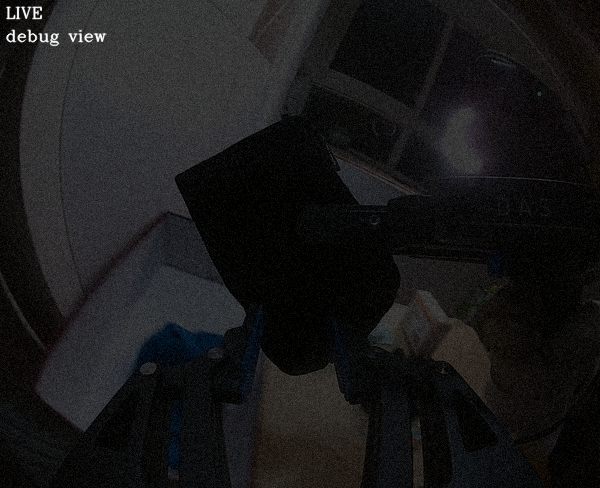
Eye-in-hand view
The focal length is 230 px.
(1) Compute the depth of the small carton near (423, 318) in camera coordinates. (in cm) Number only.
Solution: 36.4
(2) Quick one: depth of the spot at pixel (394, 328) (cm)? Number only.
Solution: 42.4
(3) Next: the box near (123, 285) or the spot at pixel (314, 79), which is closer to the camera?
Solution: box near (123, 285)
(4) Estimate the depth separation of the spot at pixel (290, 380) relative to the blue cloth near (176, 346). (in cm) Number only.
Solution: 7.0
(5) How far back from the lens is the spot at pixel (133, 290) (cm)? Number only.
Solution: 25.3
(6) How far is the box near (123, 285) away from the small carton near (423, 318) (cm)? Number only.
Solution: 47.3
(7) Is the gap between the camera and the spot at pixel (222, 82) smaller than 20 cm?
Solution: no
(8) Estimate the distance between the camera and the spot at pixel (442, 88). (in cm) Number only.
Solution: 101.6
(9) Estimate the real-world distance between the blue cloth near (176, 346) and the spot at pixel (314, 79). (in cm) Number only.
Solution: 146.2
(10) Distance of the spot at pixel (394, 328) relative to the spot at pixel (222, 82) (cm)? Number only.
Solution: 55.2
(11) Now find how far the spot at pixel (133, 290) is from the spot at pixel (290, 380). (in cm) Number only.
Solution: 24.3
